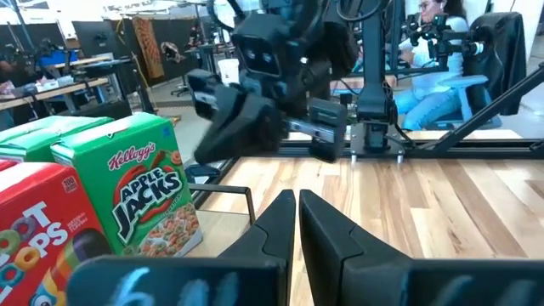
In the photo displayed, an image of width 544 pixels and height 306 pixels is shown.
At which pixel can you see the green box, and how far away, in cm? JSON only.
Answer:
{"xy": [139, 195], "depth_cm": 20.0}

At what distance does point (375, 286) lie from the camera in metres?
0.046

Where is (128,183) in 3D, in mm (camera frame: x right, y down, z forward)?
(-102, 19, 193)

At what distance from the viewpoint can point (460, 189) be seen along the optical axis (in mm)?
537

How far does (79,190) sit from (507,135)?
2.915 feet

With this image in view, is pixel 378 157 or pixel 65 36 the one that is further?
pixel 65 36

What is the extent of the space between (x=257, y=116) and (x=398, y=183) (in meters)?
0.443

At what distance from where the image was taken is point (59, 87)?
10.505 ft

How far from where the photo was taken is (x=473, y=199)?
505 millimetres

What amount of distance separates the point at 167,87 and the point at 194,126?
223.1 cm

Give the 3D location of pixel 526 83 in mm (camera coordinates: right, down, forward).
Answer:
(511, -145, 551)

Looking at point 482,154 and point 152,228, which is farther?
point 482,154

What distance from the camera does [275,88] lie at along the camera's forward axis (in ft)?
0.854

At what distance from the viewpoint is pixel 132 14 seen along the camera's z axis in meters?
4.553

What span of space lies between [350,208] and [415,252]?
139 mm

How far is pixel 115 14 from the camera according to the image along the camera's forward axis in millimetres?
4314

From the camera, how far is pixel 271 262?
0.035 meters

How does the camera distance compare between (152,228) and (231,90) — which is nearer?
(152,228)
